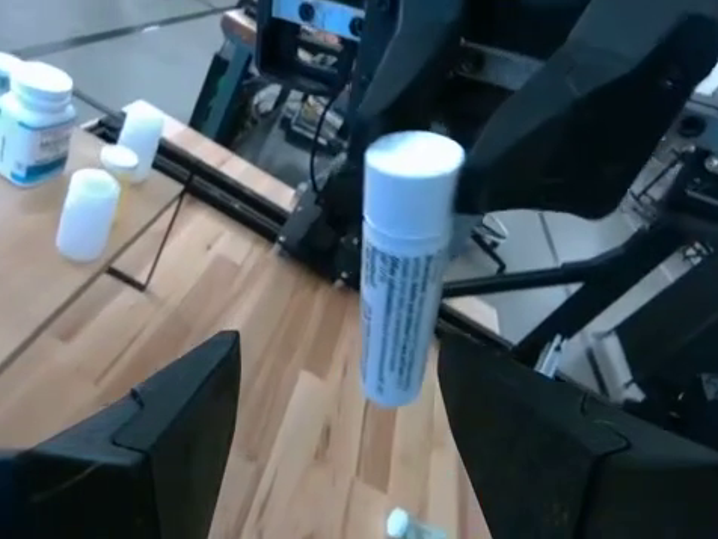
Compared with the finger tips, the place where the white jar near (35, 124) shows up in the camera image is higher.
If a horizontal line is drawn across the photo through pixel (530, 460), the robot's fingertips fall above it.
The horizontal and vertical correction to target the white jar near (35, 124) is 8 inches left and 1 inch up.
